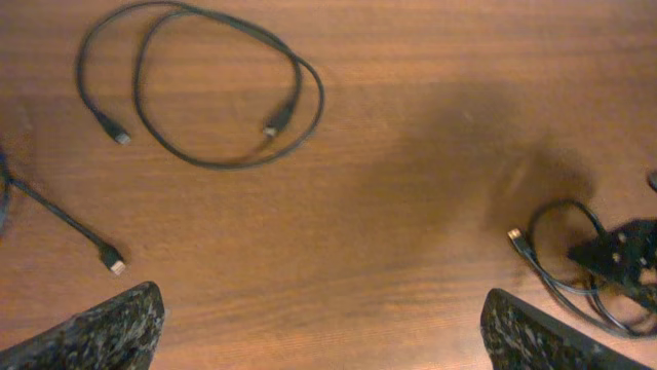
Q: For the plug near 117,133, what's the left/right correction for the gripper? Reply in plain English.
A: In the left-right direction, the plug near 117,133 is displaced from the claw by 234 mm to the left.
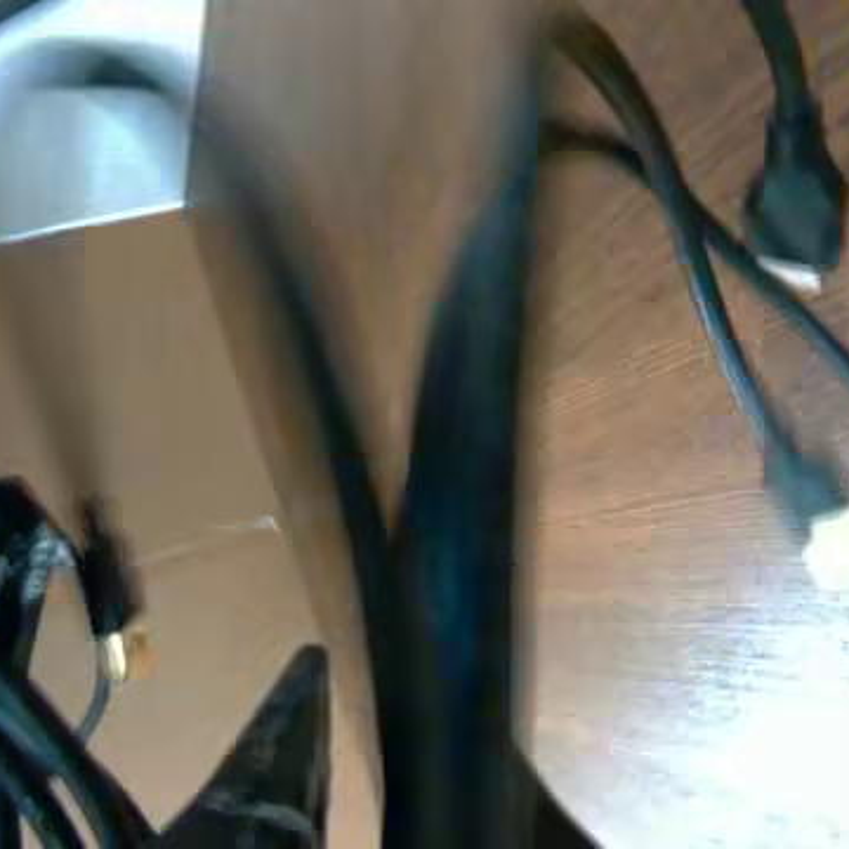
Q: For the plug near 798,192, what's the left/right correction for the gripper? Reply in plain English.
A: In the left-right direction, the plug near 798,192 is displaced from the claw by 105 mm to the right.
